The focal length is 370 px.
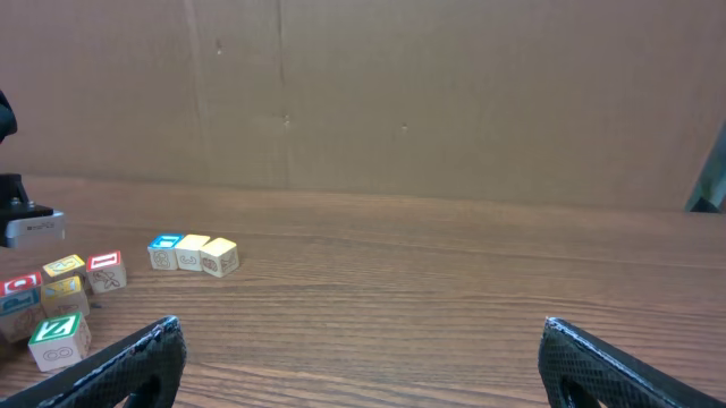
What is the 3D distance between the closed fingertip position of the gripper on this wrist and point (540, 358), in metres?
0.048

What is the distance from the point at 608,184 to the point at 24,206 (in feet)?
2.450

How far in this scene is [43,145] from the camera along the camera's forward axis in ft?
2.215

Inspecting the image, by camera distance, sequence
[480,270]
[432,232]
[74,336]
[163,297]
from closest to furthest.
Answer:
[74,336] < [163,297] < [480,270] < [432,232]

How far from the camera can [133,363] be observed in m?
0.074

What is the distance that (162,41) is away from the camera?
0.569 m

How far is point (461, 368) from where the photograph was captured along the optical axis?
0.312 metres

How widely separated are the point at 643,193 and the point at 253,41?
671 millimetres

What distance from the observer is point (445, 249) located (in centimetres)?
48.6

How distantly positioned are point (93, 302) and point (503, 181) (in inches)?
23.01

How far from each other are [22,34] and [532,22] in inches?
31.19

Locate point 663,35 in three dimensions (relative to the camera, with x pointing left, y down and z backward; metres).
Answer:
(-0.416, -0.229, -0.499)

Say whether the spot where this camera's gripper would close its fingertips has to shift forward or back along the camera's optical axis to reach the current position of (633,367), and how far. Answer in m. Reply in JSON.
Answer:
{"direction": "back", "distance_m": 0.029}

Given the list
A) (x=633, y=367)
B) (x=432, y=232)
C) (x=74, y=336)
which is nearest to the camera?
(x=633, y=367)

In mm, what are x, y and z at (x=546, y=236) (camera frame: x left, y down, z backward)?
(-267, 48, -525)

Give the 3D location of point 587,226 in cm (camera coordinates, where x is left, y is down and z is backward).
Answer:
(-34.4, 3.6, -55.3)

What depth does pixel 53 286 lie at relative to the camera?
350 mm

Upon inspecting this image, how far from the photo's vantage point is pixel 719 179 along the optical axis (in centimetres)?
57.9

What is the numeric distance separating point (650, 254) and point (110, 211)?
0.781 meters

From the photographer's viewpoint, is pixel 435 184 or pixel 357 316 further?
pixel 435 184

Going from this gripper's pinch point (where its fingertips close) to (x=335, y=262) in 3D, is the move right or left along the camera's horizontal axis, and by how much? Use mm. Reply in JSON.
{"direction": "left", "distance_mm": 30}

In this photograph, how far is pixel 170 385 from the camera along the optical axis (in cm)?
8.9

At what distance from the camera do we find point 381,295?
39.9 centimetres

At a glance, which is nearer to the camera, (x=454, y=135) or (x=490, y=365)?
(x=490, y=365)

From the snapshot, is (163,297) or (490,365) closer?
(490,365)

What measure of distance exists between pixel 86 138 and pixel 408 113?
57.6 centimetres

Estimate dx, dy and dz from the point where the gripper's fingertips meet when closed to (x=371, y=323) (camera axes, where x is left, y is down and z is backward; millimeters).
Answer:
(-12, 83, -264)
